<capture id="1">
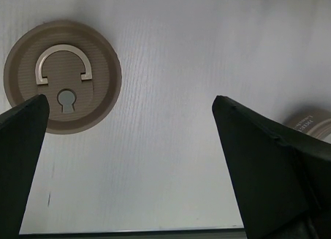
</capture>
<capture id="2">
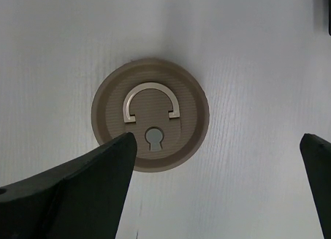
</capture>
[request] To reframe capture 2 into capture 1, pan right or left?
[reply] right
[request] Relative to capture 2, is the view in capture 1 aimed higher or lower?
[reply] lower
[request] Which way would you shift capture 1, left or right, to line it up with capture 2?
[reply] right
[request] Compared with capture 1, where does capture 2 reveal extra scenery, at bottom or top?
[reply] top
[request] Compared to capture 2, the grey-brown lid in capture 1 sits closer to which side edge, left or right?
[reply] left
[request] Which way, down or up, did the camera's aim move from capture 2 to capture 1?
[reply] down
